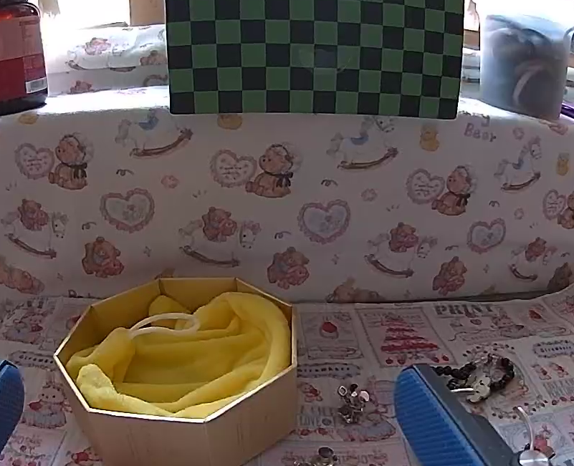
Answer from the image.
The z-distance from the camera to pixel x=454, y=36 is 23.4cm.
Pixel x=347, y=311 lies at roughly 32.0cm from the camera.
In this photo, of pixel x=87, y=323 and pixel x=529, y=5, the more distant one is pixel x=529, y=5.
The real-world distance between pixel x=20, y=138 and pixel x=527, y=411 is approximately 36.6cm.
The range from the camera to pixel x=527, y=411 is 22.1cm.
